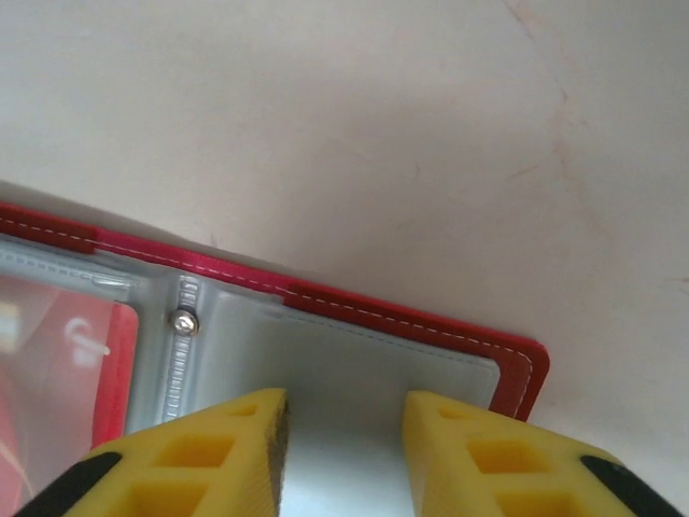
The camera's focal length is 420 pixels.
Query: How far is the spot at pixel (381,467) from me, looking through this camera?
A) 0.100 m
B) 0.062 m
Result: A) 0.100 m
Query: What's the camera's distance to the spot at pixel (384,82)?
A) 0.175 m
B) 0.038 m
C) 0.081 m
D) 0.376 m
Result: C) 0.081 m
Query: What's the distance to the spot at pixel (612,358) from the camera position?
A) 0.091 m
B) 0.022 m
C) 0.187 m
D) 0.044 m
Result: A) 0.091 m
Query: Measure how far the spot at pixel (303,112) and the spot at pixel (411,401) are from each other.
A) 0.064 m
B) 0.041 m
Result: A) 0.064 m
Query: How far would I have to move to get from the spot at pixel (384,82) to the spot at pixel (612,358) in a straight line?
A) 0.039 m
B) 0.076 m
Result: B) 0.076 m
